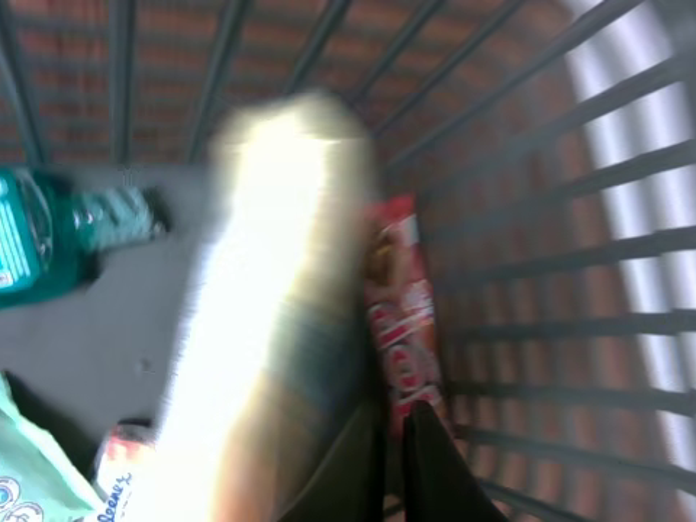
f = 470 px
### What's the depth to pixel (528, 42) in mm? Roughly is fine.
205 mm

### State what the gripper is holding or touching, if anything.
Unclear; possibly the blurred pale object

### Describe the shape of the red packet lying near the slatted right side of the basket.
It is a long, narrow, roughly rectangular packet.

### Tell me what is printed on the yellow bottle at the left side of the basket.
The bottle at the left is teal, not yellow, and the print on its label is too blurry to read.

